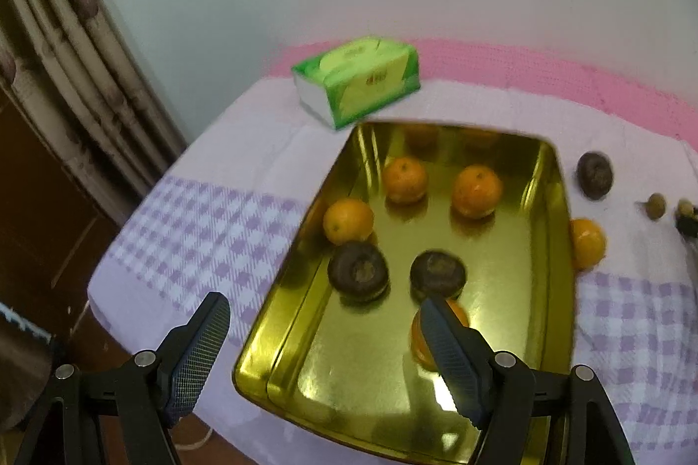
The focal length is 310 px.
from the camera's view, the dark brown fruit at (356,267) is, relative to the orange at (477,189), on the left.
Since the green tissue box at (343,84) won't move, the orange at (477,189) must go to the left in the image to meet it.
Vertical direction of the orange at (477,189) from the green tissue box at (343,84) in the frame: down
the depth move for the green tissue box at (343,84) to reach the dark brown fruit at (356,267), relative to the camera, is closer
Along the image's vertical axis, the orange at (477,189) is displaced from the dark brown fruit at (356,267) in this direction: up.
